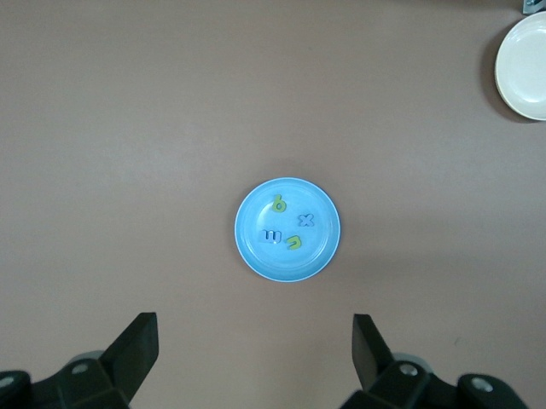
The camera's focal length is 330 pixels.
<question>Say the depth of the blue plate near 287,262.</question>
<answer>0.645m</answer>
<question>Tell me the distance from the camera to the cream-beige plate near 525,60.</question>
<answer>0.631m</answer>
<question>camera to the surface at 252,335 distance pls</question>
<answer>0.662m</answer>
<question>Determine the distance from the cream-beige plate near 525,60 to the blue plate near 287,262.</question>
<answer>0.602m</answer>
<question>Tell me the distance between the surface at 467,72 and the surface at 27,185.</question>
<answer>0.883m</answer>
